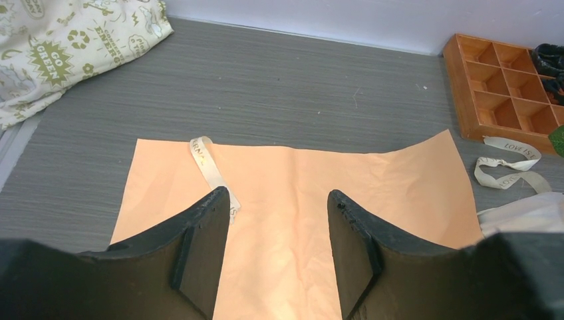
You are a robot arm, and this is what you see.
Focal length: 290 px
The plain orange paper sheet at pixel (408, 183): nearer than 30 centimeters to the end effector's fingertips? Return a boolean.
False
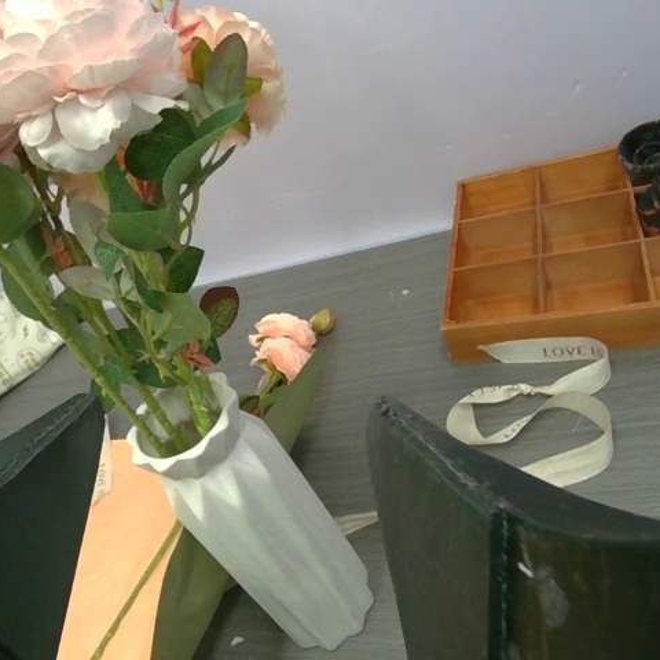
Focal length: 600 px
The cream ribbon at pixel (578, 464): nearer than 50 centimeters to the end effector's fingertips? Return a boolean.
True
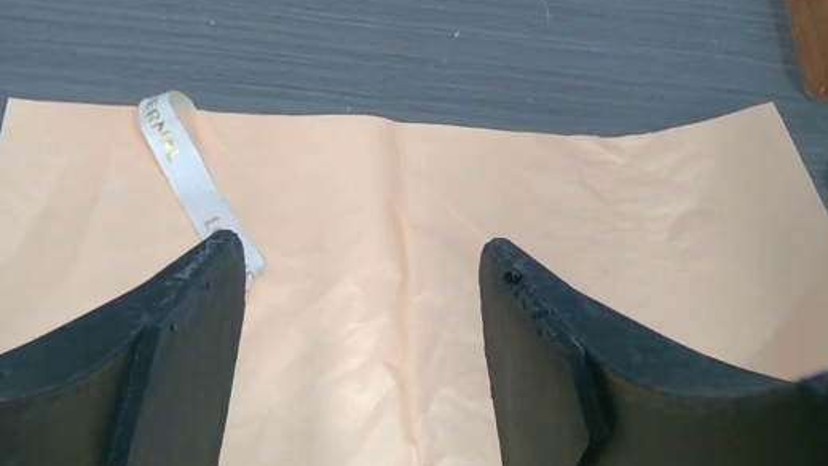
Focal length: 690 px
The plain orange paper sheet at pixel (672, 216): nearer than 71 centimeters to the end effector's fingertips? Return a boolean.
True
